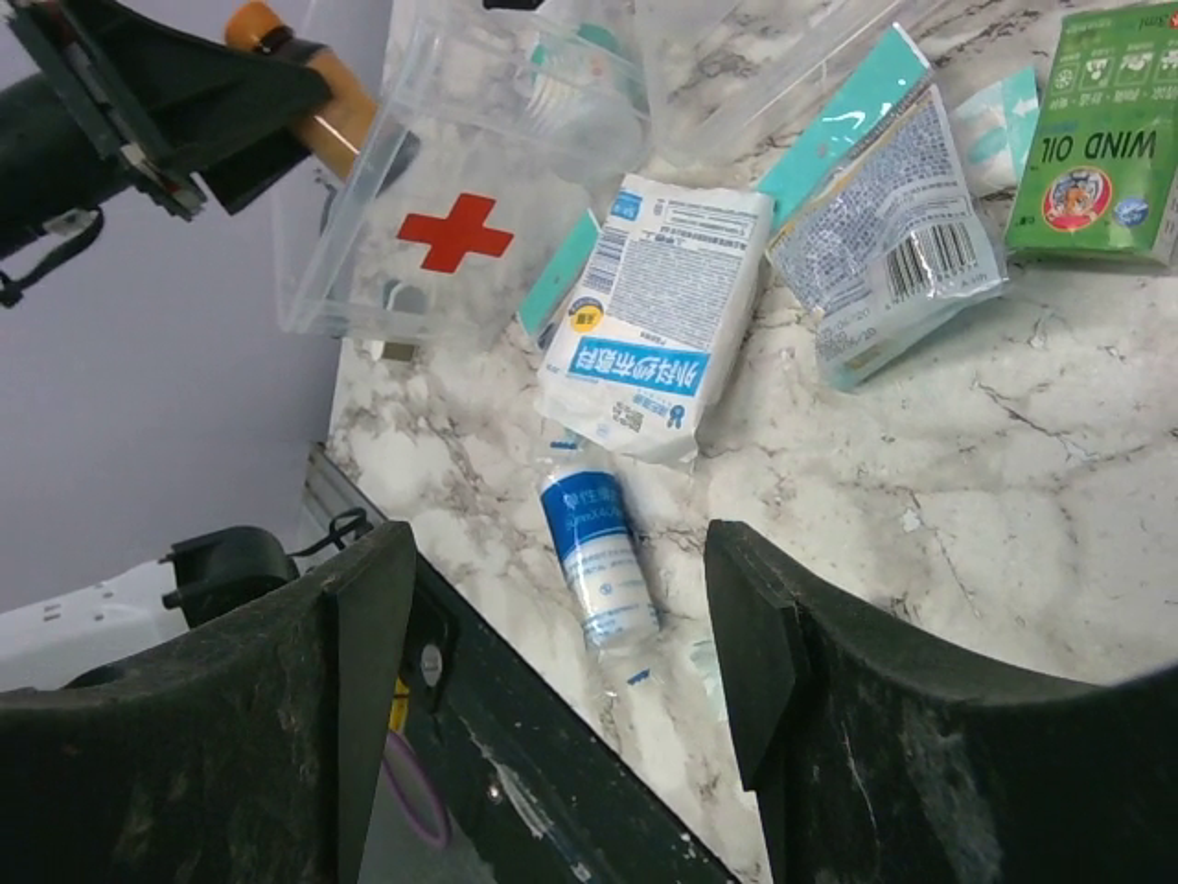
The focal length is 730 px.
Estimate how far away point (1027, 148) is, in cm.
19.4
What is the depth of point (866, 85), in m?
0.229
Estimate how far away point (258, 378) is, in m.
0.718
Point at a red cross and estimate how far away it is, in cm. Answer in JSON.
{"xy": [455, 234], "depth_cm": 34.9}
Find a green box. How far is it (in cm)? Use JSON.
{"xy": [1097, 188], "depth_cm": 16.8}
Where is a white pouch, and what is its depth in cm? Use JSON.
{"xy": [645, 348], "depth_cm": 29.4}
